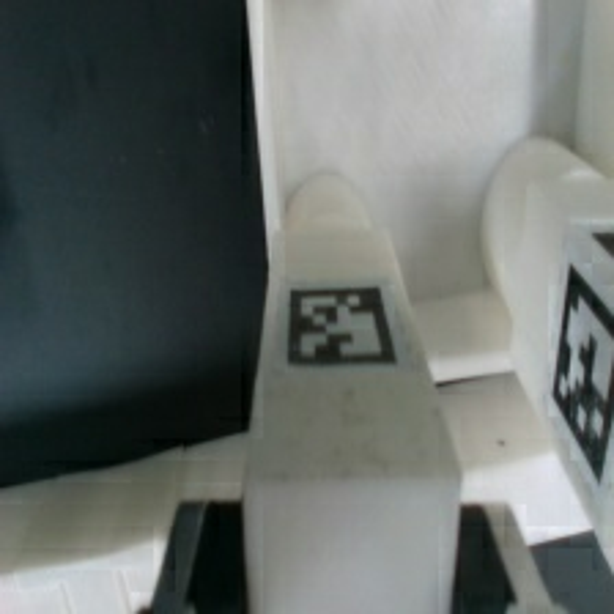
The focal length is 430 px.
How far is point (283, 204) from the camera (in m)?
0.144
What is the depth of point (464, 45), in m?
0.133
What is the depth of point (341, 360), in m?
0.079
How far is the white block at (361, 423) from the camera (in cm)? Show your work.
True size ≈ 3.0 cm
Opposite edges: (253, 423), (442, 423)
Apparent size = 442 − 253 = 189 px
Distance = focal length × true size ÷ apparent size = 430 × 3.0 ÷ 189 = 6.8 cm
